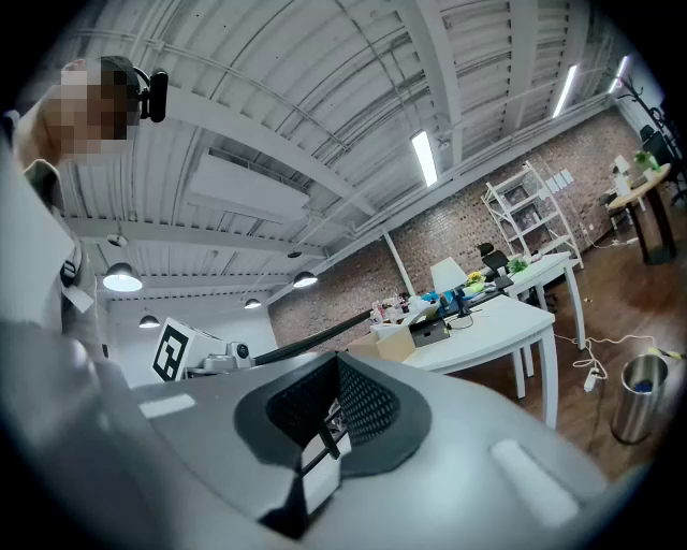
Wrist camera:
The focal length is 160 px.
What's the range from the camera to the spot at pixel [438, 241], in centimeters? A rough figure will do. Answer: 306
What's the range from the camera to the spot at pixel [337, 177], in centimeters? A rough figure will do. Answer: 228
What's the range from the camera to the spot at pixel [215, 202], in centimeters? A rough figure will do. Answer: 161
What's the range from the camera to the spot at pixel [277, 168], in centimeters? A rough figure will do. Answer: 187
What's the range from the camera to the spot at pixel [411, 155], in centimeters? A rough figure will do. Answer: 235
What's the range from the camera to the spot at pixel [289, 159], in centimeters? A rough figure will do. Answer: 154
